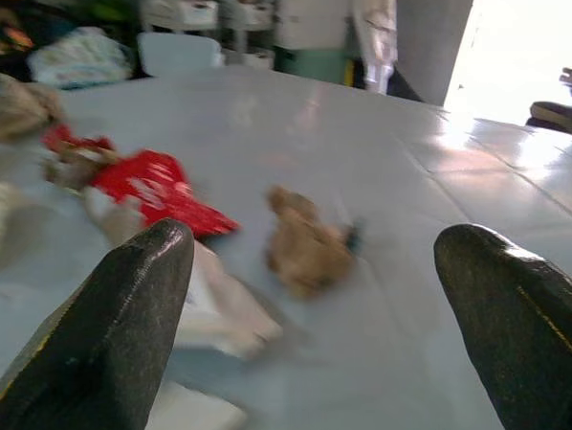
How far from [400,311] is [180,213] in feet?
0.554

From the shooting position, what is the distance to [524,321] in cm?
6.9

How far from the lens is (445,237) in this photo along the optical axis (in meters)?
0.102

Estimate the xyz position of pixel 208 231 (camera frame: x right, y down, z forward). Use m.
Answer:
(-0.057, 0.011, 0.284)

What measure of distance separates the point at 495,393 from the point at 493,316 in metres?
0.015

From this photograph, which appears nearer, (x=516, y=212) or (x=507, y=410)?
(x=507, y=410)

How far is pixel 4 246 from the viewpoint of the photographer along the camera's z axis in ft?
0.889

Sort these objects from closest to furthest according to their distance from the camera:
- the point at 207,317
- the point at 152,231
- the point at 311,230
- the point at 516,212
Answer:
the point at 152,231 → the point at 207,317 → the point at 311,230 → the point at 516,212

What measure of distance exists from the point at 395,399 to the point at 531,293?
0.488 ft

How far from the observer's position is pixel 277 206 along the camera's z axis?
268 millimetres

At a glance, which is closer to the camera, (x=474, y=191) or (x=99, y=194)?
(x=99, y=194)

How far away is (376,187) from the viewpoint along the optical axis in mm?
399

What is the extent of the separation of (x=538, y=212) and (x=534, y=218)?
18 mm

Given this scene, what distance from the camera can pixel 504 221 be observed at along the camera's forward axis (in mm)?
359

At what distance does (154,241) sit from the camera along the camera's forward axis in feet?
0.266

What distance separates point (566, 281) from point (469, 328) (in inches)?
0.97

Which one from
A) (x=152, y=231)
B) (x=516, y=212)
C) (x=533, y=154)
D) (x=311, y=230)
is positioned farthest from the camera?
(x=533, y=154)

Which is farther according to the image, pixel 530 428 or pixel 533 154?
pixel 533 154

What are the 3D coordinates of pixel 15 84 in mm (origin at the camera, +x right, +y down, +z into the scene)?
(-292, -140, 416)

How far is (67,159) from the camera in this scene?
12.71 inches

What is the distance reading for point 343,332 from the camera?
230 mm

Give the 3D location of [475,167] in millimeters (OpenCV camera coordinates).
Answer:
(227, -58, 467)

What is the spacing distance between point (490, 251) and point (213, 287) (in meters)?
0.175
